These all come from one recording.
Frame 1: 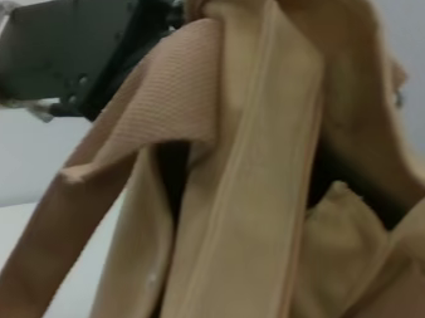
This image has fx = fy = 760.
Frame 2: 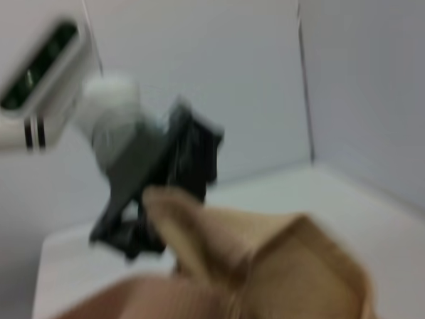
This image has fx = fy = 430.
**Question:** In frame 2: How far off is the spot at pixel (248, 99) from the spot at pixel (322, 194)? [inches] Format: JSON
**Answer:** {"estimate_in": 9.4}

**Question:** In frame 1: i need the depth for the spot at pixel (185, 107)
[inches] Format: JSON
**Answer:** {"estimate_in": 9.6}

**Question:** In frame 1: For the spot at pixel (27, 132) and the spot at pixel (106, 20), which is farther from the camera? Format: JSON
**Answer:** {"estimate": "spot at pixel (27, 132)"}

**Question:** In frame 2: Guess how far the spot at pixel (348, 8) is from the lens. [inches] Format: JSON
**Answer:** {"estimate_in": 28.0}

